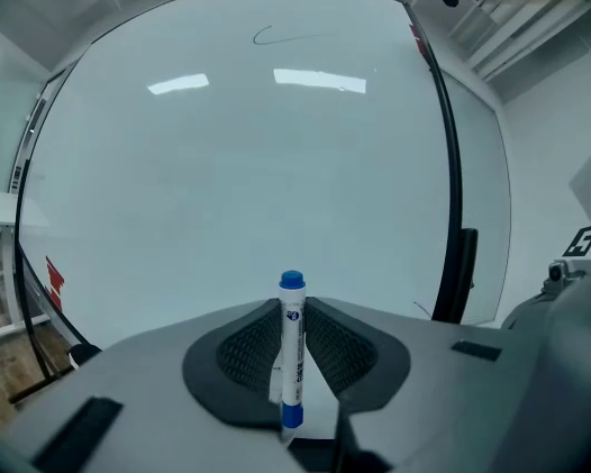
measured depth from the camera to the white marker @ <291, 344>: 11 cm.
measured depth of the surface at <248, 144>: 15 cm.
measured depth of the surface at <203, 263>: 16 cm.
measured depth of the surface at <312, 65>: 15 cm.
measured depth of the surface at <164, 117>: 15 cm.
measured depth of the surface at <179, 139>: 15 cm.
